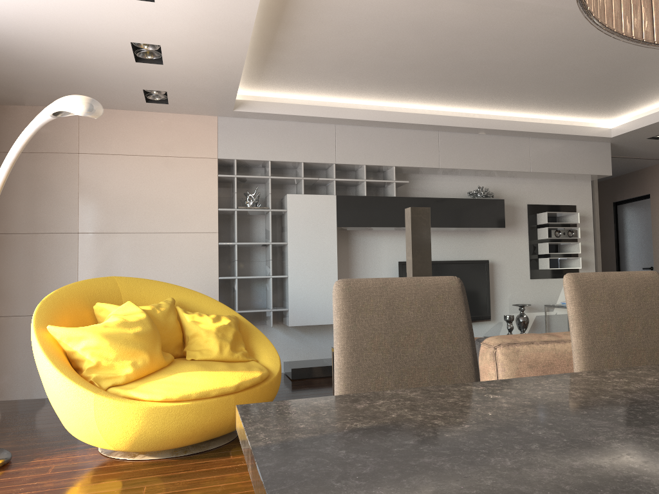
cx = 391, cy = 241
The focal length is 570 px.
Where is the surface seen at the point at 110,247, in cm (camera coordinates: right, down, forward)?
(-247, 6, 496)

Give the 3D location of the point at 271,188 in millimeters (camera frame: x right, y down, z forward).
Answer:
(-1238, -541, 5818)

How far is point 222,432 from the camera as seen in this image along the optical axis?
323 cm

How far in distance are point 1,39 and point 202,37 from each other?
1.24m

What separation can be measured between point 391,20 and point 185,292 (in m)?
2.41

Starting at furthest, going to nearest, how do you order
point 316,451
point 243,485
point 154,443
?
1. point 154,443
2. point 243,485
3. point 316,451

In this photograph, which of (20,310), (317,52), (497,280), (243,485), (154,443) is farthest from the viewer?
(497,280)

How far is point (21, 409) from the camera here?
14.4 feet

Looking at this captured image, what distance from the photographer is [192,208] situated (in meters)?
5.20

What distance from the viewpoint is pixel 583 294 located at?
1.66 metres

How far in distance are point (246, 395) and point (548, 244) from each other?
4.39 metres

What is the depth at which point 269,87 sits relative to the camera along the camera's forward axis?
5135 mm

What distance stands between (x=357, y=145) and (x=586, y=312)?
14.4ft

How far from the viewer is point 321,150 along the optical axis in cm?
565

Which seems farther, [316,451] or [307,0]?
[307,0]

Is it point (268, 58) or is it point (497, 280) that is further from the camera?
point (497, 280)

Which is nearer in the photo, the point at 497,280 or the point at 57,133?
the point at 57,133

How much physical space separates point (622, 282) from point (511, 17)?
267cm

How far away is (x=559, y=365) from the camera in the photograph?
2513mm

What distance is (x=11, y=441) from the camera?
11.5 ft

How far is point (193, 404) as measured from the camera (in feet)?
9.84

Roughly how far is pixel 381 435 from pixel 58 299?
3.22m

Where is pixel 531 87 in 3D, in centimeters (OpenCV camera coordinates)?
(131, -144, 529)
